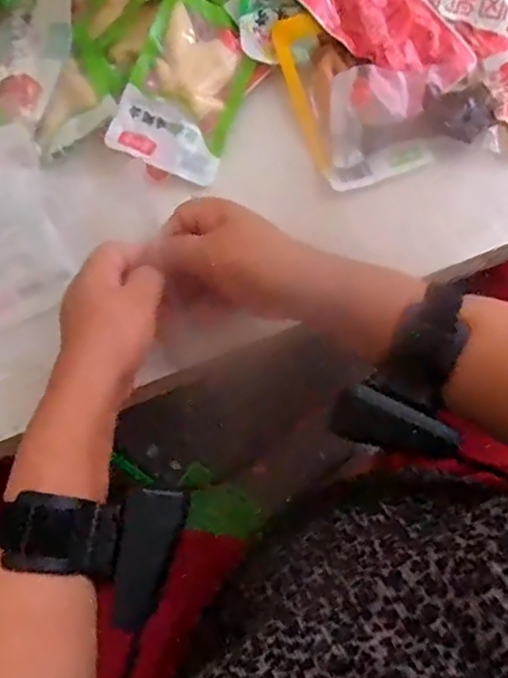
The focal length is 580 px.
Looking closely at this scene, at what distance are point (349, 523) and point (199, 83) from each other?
32.5 centimetres

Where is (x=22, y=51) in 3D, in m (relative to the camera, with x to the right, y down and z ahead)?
(-0.180, -0.223, 0.451)

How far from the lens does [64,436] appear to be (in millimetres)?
296

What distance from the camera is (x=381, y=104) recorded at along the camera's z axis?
426mm

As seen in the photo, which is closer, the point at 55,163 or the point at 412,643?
the point at 412,643

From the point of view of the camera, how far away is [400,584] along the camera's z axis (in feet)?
0.720

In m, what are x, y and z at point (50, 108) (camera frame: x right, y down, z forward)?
(-0.152, -0.172, 0.434)

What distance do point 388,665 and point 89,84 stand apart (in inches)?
16.48

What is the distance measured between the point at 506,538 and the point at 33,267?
0.340m

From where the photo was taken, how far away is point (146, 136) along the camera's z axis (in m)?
0.426

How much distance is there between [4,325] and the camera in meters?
0.403

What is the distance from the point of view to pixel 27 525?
27.5 cm

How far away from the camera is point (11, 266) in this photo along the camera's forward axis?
0.410 metres

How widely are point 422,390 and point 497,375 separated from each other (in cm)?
4.3

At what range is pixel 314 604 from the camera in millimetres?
230

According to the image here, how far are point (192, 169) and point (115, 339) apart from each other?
0.558 ft

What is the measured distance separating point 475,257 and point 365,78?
0.154 m

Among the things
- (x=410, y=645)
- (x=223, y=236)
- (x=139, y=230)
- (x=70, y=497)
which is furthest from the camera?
(x=139, y=230)

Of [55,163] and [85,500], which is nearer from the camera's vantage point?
[85,500]

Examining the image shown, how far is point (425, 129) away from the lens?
42.1 cm

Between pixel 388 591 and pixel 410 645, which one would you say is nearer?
pixel 410 645

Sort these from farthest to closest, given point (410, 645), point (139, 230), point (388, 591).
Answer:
point (139, 230) > point (388, 591) > point (410, 645)

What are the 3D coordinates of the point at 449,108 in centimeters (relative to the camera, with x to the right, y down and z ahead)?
(14.2, -16.7, 42.0)
